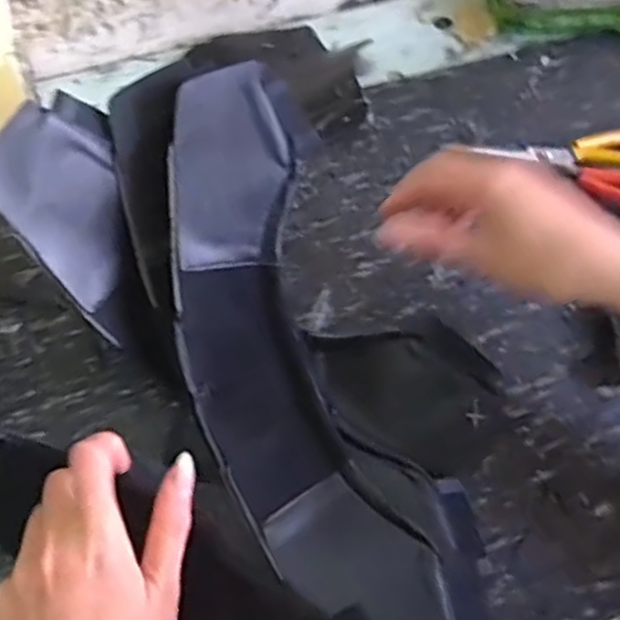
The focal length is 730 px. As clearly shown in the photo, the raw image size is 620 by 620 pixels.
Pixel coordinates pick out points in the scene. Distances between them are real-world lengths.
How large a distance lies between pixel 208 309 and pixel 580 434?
24.2cm

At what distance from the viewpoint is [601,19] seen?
69.7cm

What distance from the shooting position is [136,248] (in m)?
0.43

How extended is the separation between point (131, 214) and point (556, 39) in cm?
48.8

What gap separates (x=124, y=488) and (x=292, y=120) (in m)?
0.22

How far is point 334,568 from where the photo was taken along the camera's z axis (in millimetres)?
405

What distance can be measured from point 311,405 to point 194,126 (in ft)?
0.57

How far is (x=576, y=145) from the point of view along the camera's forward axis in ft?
1.91

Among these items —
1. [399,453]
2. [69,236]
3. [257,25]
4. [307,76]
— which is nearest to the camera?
[69,236]

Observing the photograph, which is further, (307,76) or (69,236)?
(307,76)

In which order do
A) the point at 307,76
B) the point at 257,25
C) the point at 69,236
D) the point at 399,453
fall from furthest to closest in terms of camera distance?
the point at 257,25 → the point at 307,76 → the point at 399,453 → the point at 69,236

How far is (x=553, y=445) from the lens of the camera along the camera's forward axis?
0.48 metres

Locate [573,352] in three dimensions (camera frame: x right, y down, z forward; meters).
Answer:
(0.170, 0.024, 0.506)

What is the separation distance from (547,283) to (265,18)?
0.41 meters

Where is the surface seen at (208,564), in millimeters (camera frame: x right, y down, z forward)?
(-50, 119, 372)

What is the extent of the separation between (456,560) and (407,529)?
0.03 m

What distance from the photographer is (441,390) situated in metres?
0.46

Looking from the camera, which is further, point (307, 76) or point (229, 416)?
point (307, 76)

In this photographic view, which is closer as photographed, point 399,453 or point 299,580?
point 299,580

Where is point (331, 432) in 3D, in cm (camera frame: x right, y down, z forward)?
(1.1, 6.6, 43.6)

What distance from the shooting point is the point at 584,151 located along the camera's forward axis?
579mm

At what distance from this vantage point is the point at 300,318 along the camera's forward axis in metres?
0.50

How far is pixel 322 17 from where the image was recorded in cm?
68.7
